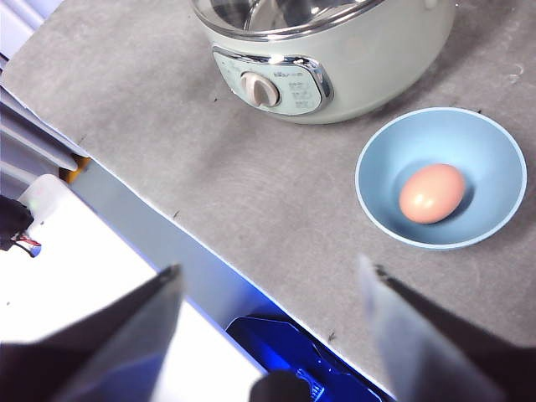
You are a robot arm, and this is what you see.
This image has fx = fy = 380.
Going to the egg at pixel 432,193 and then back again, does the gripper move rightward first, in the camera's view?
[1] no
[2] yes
2
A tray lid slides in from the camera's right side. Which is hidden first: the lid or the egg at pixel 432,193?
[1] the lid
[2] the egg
2
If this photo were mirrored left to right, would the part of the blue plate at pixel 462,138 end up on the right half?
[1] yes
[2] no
2
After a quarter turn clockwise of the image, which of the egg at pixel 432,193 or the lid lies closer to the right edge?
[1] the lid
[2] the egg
1
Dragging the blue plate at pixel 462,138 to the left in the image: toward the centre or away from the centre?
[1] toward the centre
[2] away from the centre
1
